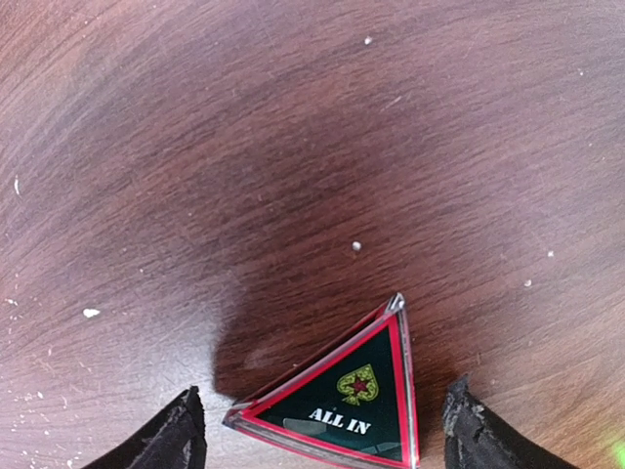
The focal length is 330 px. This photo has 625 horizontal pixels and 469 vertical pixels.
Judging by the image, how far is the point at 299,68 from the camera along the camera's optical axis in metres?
0.087

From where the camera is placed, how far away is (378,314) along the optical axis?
0.089 meters

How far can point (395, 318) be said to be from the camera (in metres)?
0.087

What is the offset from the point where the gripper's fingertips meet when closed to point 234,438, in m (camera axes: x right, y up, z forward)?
(-0.031, -0.019, 0.009)

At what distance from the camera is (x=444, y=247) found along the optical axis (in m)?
0.088

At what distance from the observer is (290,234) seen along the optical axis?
9.2cm

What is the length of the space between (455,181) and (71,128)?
133 millimetres

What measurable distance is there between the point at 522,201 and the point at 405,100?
4.5cm

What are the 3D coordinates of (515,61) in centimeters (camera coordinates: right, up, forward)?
(6.1, 5.3, 8.0)

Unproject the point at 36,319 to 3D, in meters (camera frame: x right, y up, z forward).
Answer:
(-0.125, -0.039, 0.107)

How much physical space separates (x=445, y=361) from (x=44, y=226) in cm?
15.5

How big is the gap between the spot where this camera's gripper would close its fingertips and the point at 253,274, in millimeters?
47

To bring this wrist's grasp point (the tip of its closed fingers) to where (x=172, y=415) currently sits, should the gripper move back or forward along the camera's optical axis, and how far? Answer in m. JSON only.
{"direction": "back", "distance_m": 0.020}

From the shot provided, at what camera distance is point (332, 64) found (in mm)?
86

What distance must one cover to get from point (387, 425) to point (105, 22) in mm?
174

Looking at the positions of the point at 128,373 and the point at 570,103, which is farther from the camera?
the point at 128,373

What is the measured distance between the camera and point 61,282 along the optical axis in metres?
0.103

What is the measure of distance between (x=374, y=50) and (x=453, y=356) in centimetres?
9.4

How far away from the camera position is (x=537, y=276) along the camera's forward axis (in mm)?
86

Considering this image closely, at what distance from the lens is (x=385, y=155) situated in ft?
0.287

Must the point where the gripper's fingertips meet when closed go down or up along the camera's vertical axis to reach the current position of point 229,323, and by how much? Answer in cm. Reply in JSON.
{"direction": "up", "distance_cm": 2.7}

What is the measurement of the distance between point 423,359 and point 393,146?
0.063 m

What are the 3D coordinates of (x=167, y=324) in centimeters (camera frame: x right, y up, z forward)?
(-4.9, -3.0, 9.9)
